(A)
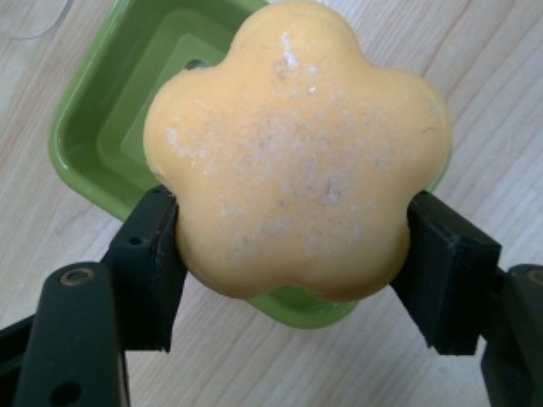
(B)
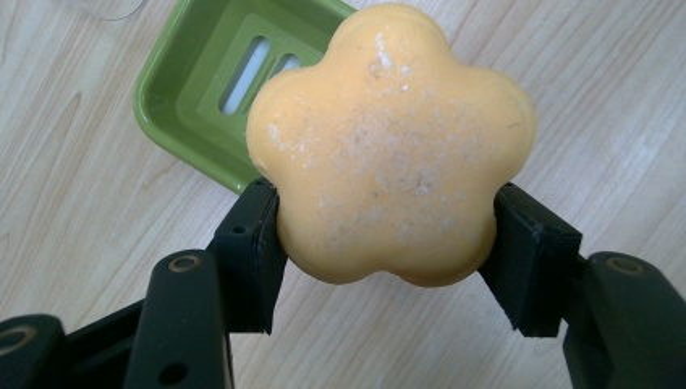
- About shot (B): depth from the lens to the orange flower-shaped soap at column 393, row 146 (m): 0.064
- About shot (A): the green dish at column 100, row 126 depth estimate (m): 0.147
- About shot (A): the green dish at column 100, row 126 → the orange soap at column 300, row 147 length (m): 0.112
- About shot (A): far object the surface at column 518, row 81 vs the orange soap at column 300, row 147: surface at column 518, row 81
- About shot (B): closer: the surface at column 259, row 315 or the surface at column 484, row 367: surface at column 259, row 315
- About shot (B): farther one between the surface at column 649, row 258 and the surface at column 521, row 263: surface at column 649, row 258
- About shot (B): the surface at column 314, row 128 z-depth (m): 0.066
